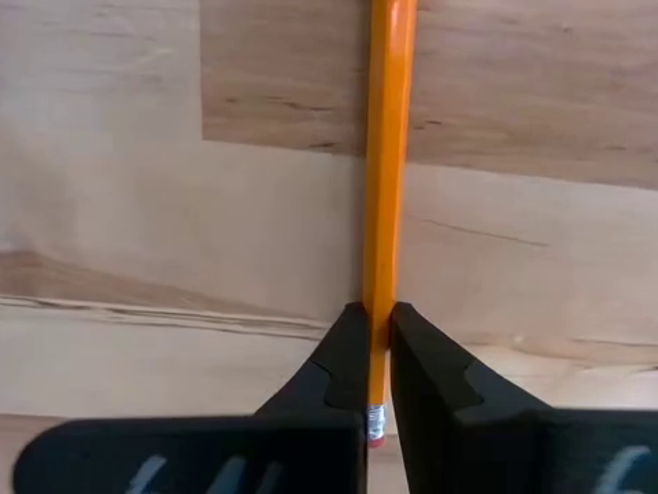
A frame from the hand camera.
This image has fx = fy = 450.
Question: farther from camera: the spot at (644, 325) or the orange-tan pencil @ (387, 153)?
Answer: The spot at (644, 325)

Question: How far does the spot at (420, 277) lie from the point of view of this shot (centimeters)?
Answer: 11.0 cm

Question: 20 cm: is the spot at (342, 194) farther than that from the camera?
Answer: No

Question: Is the spot at (595, 382) in excess of 6.7 cm from the lens?
Answer: Yes

Question: Determine whether the spot at (13, 275) is positioned farther from the camera than the spot at (425, 464).
Answer: Yes

Question: Estimate depth: the spot at (613, 111). In centimeters, please.
Answer: 9.0 cm

Question: Distance between the spot at (595, 382) and the orange-tan pencil @ (387, 153) please
In centimeters, please.
Answer: 10.5 cm

